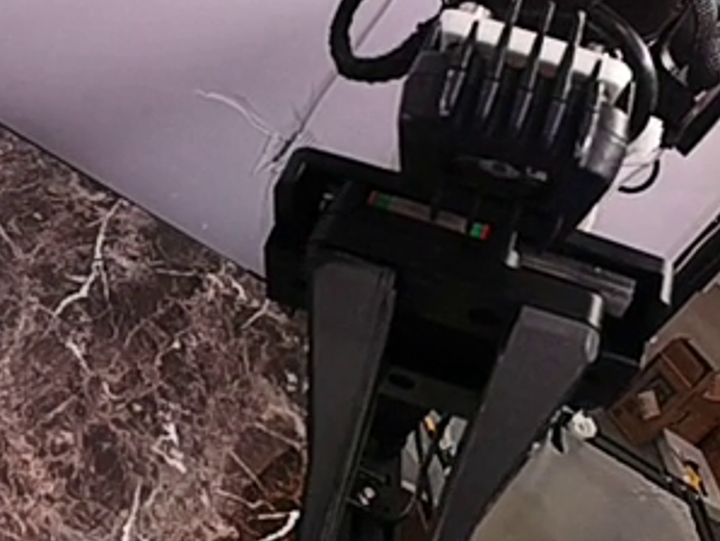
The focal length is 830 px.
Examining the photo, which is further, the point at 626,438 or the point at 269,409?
the point at 626,438

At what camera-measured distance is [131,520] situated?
0.477m

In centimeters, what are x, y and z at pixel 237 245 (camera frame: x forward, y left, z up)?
(84.3, 12.4, 2.6)

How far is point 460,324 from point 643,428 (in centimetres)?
319.6

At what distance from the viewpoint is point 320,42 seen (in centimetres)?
74.8

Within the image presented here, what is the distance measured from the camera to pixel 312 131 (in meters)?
0.786

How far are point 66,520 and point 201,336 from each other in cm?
23.9

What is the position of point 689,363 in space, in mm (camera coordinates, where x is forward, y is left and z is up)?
(3071, -1296, -353)

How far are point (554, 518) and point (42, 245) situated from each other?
1.735ft

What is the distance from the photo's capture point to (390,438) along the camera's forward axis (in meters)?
0.667

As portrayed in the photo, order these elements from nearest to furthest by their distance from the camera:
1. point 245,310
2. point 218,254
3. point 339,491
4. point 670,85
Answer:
point 339,491 → point 670,85 → point 245,310 → point 218,254

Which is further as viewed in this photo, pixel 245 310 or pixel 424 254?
pixel 245 310

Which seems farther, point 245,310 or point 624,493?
point 624,493

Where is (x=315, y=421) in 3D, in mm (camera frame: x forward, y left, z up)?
(180, 10, -33)

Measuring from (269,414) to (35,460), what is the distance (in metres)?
0.214

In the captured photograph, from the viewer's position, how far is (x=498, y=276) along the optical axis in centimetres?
19.4

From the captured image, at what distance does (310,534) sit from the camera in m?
0.174

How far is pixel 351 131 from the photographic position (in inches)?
30.95

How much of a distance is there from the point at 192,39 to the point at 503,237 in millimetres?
620

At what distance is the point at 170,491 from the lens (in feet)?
1.696

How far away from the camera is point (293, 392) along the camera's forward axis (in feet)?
2.236

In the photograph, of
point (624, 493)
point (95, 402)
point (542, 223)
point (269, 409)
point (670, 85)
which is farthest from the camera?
point (624, 493)

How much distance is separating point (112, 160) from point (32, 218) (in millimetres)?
172
